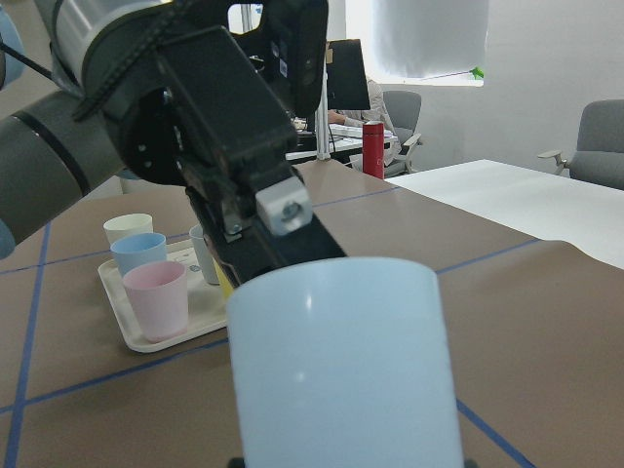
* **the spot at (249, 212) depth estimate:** 20cm
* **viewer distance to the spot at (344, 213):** 98cm
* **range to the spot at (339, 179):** 122cm
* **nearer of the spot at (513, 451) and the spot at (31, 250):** The spot at (513, 451)
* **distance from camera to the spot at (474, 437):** 40cm
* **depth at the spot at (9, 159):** 28cm
